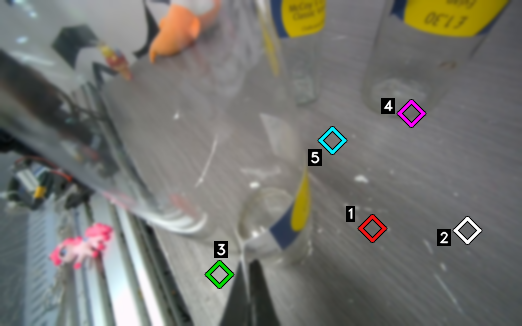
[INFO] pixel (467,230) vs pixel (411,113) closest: pixel (467,230)
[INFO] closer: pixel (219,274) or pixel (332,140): pixel (219,274)
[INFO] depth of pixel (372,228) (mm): 150
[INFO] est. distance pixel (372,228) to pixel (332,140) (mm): 89
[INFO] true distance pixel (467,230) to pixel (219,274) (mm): 195
